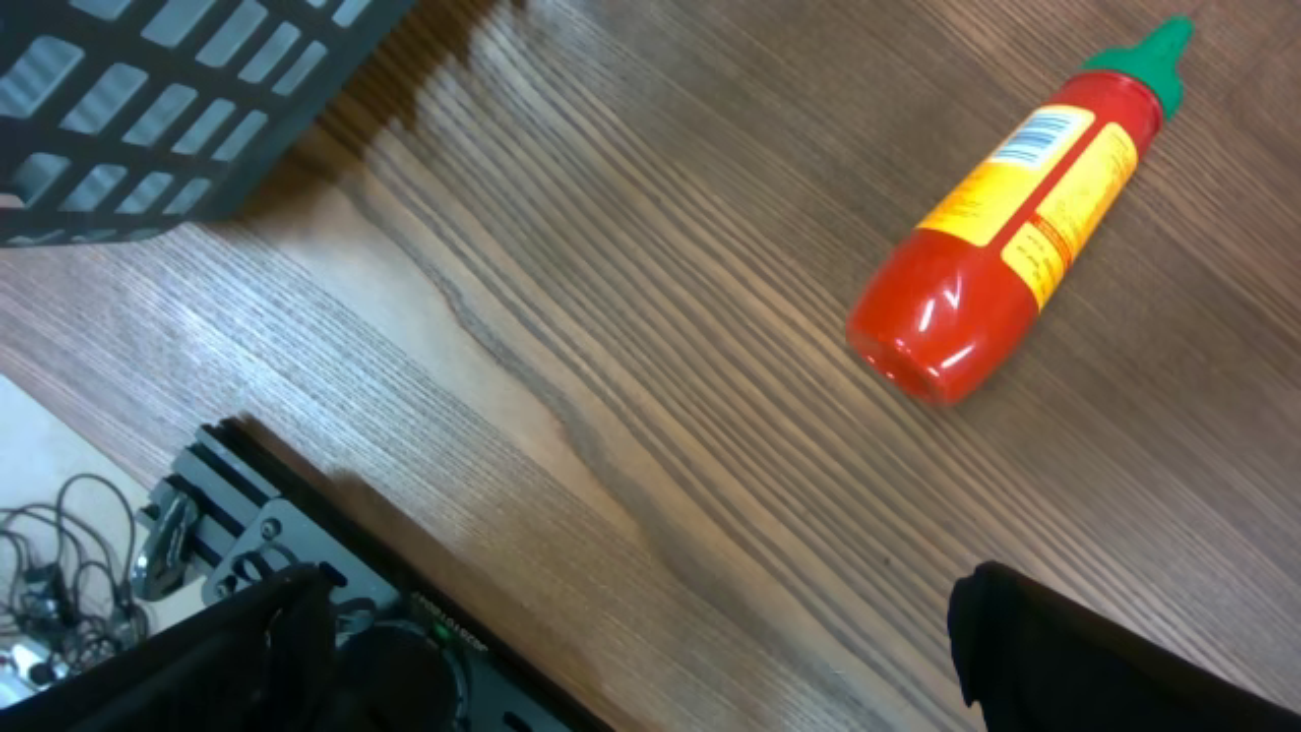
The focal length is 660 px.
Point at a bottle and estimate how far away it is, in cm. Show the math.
Position in the image: (946, 312)
Edges: (988, 157), (1085, 238)
Apparent size = √((1085 - 988)² + (238 - 157)²) = 126 px
Actual size ≈ 4.9 cm
Depth = focal length · actual size / apparent size = 660 · 4.9 / 126 = 25.7 cm
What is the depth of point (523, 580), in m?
0.329
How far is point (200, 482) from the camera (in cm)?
31.5
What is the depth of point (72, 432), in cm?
33.5
